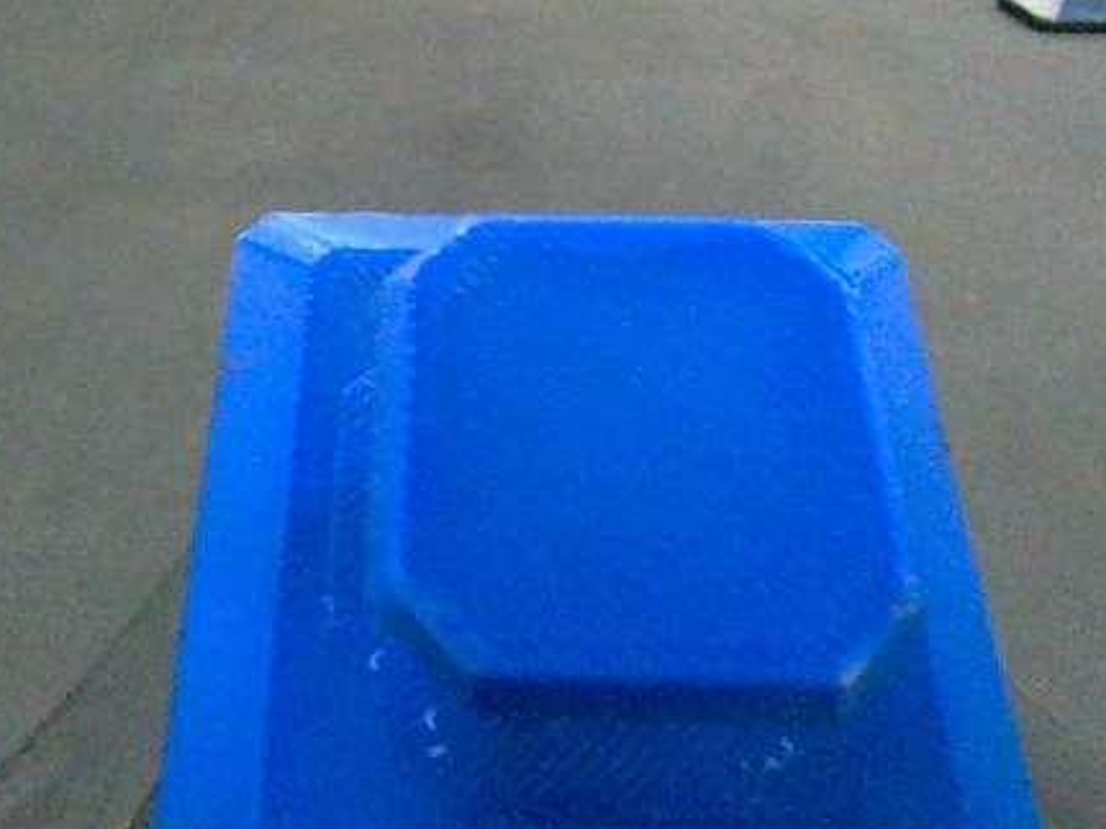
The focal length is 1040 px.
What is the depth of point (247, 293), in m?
0.072
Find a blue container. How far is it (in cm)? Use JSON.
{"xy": [588, 506], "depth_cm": 6.2}
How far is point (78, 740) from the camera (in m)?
0.071
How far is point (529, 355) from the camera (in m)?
0.066
